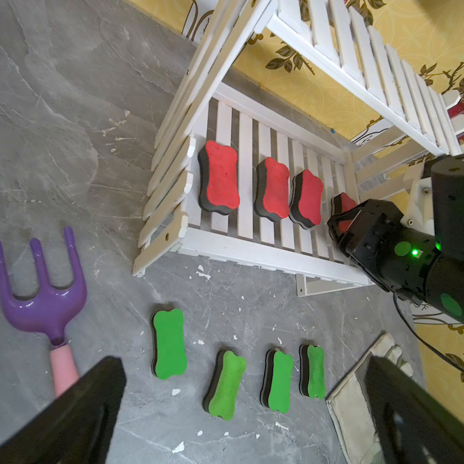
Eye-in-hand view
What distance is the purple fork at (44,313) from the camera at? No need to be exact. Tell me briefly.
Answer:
Close to 27 cm.
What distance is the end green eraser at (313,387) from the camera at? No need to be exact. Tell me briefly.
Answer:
Close to 41 cm.
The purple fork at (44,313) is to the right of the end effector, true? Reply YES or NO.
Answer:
NO
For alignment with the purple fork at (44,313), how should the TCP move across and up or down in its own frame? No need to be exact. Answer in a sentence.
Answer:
Shift 20 cm left and 11 cm down.
